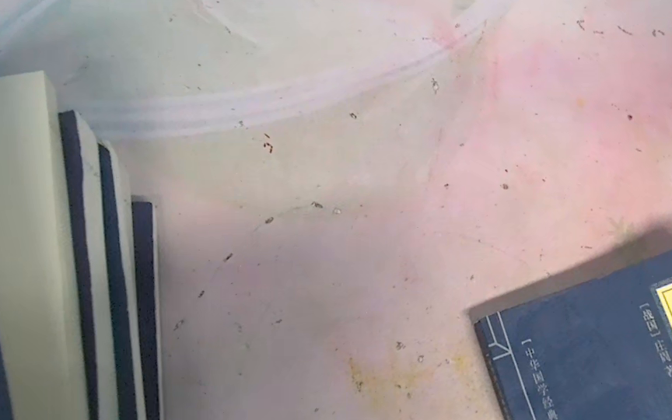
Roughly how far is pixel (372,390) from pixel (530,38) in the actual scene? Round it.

Roughly 20 cm.

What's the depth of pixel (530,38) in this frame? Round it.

Roughly 28 cm.

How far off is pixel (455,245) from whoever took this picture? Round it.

I'd estimate 24 cm.

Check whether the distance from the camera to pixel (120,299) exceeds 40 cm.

No.

